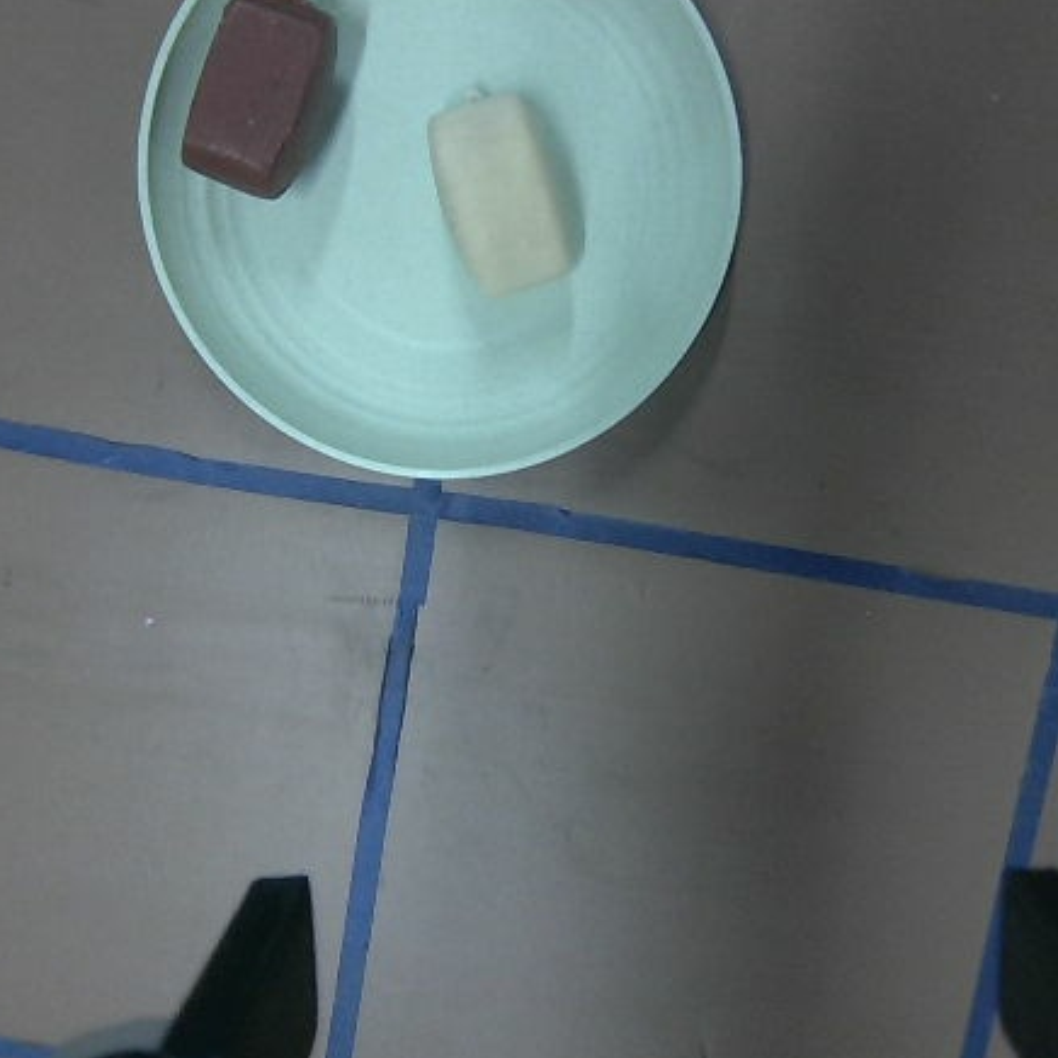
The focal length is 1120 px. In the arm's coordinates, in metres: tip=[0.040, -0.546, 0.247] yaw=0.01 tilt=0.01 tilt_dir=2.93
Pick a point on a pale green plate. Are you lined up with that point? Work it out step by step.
Pale green plate: at (331, 304)
Spot straight below the gripper: (603, 582)
Gap right in the picture ≈ -0.096 m
Gap up in the picture ≈ 0.101 m
Picture right, in the arm's axes = (cos(yaw), sin(yaw)) = (cos(0.01), sin(0.01)) = (1.000, 0.010)
Picture up, in the arm's axes = (-sin(yaw), cos(yaw)) = (-0.010, 1.000)
Move = gap right × picture right + gap up × picture up = -0.096 × (1.000, 0.010) + 0.101 × (-0.010, 1.000) = (-0.097, 0.100) m
Goal = tip + move = (0.040, -0.546) + (-0.097, 0.100) = (-0.057, -0.446) m
Length of the move = √((-0.097)² + 0.100²) = 0.139 m
Lined up (within 0.02 m)? 0.139 ≥ 0.02, so no
